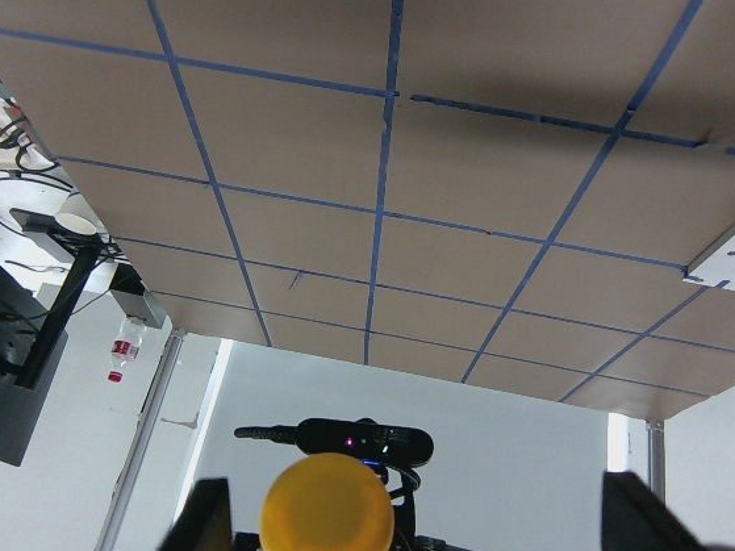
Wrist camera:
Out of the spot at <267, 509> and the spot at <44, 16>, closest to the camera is the spot at <267, 509>.
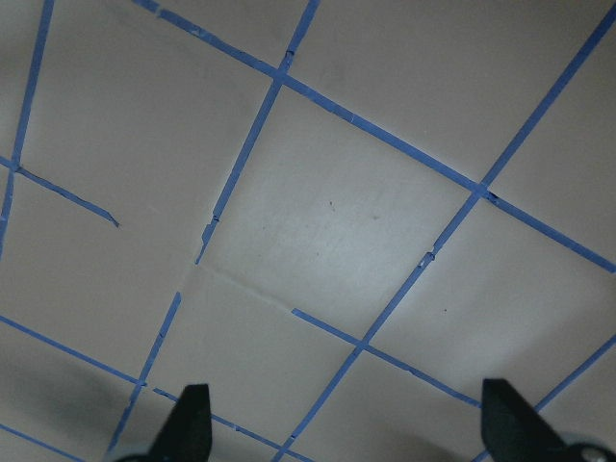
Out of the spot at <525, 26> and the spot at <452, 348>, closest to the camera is the spot at <525, 26>.
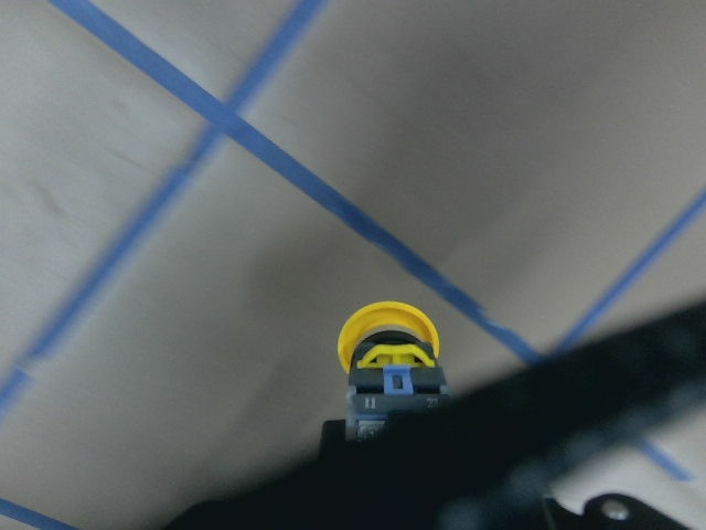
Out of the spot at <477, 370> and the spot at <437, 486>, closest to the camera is the spot at <437, 486>.
